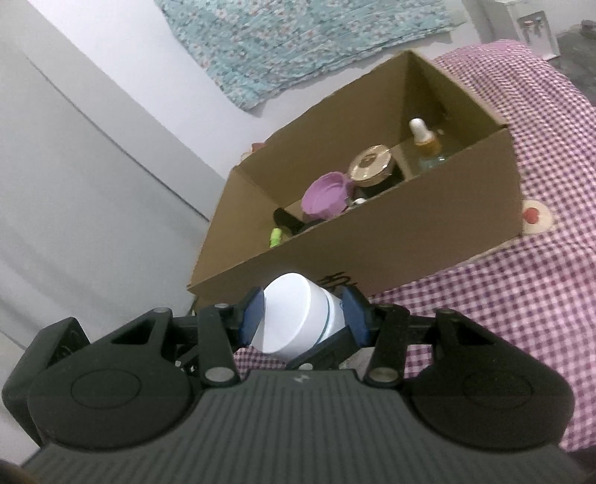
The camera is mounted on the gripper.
Prompt: Where along the depth axis is the checked tablecloth @ column 521, row 290, counting from the camera? Tell me briefly.
Response: That's 15.9 cm.

